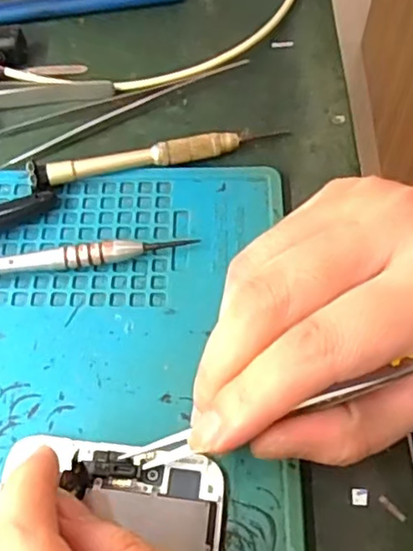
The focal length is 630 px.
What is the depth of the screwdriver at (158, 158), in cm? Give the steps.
Opposite edges: (29, 176), (288, 134)
Real span parallel to the image plane ≈ 11.5 cm
Apparent span = √((288 - 29)² + (176 - 134)²) = 262 px
Depth = focal length · real span / apparent span = 630 · 11.5 / 262 = 27.7 cm
